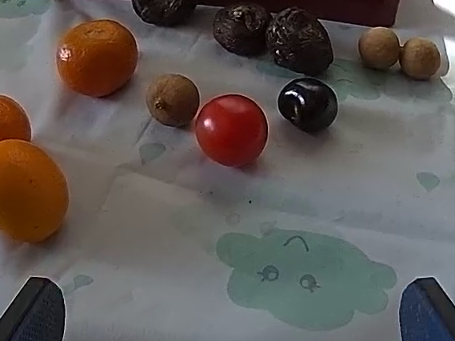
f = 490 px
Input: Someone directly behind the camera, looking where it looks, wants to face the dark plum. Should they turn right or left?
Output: Right
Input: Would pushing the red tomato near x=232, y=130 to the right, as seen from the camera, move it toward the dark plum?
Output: Yes
